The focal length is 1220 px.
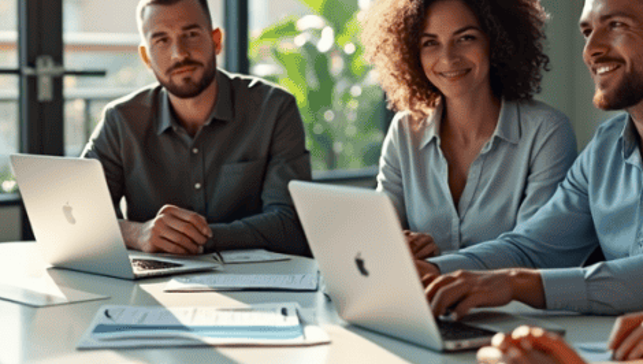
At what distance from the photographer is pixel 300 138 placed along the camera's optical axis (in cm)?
344

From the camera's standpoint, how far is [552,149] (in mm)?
2870

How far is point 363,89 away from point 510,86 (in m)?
2.62

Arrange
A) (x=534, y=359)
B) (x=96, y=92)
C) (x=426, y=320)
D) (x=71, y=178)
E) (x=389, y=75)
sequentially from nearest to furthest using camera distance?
(x=534, y=359)
(x=426, y=320)
(x=71, y=178)
(x=389, y=75)
(x=96, y=92)

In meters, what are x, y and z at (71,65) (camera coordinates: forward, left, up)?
(4.92, 1.00, 0.47)

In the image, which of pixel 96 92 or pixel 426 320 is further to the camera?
pixel 96 92

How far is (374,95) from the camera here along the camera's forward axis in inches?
224

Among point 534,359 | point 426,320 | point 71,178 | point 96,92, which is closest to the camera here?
point 534,359

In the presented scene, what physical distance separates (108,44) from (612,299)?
3339 millimetres

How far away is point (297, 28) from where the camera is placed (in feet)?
17.7

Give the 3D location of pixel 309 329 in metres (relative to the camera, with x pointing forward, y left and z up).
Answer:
(1.99, 0.02, -0.24)

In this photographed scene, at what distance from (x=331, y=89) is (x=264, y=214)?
7.90 feet

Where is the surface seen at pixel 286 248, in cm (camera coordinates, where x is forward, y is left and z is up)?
(310, 9, -17)

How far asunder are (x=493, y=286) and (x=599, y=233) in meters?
0.59

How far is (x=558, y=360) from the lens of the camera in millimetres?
1475

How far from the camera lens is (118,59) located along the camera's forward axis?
5079 millimetres

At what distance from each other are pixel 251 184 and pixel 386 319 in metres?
1.50

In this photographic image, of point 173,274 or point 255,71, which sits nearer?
point 173,274

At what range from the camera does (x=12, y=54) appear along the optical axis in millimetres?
4755

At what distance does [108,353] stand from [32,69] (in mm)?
3047

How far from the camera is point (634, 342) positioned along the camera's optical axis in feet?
5.50

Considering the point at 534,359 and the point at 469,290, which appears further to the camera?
the point at 469,290

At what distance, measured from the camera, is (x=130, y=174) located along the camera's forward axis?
340 cm
